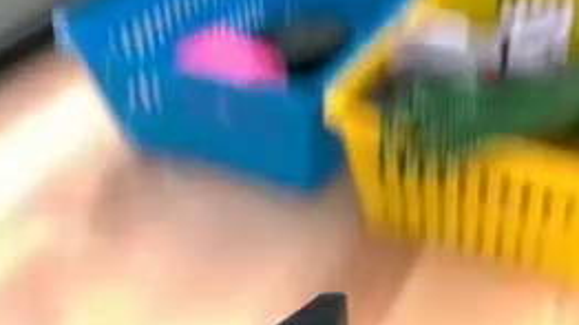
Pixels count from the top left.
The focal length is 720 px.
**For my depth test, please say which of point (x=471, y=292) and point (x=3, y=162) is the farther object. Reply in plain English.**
I think point (x=3, y=162).

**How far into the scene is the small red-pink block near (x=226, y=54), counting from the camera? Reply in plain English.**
I'd say 31.6 cm.

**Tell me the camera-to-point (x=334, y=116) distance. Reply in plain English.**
Depth: 23.3 cm.

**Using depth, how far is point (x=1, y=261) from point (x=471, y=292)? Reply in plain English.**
It comes to 16.7 cm.

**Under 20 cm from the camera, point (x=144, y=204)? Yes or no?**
No

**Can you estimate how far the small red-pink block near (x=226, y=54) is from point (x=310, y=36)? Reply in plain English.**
~4.8 cm

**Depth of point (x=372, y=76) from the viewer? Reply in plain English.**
That's 24.6 cm.

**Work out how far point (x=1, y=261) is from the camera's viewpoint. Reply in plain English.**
27.2 cm.

